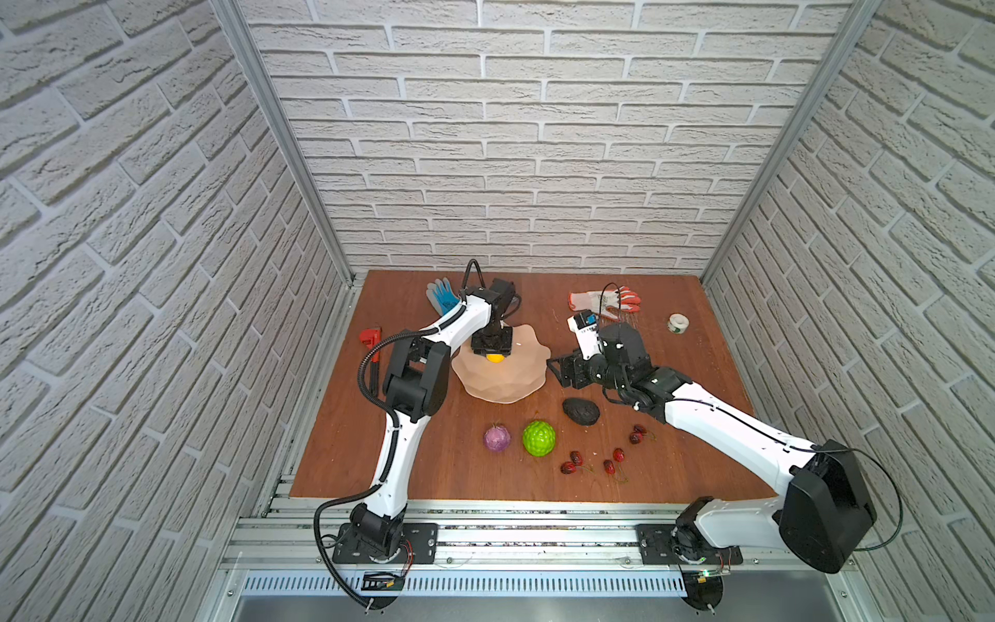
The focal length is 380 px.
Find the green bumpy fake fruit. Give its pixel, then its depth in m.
(539, 437), 0.832 m
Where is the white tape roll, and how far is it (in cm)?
(677, 322), 110.1 cm
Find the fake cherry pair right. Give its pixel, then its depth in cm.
(638, 431), 89.6 cm
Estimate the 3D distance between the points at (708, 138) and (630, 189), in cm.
21.3
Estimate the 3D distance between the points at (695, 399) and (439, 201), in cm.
83.4
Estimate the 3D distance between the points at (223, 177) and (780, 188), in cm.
126.5
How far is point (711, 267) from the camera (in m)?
1.227
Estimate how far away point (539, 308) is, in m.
1.165
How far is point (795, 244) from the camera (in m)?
0.902
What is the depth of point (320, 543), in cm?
71.0
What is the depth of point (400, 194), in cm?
105.5
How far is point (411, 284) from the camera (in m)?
1.224
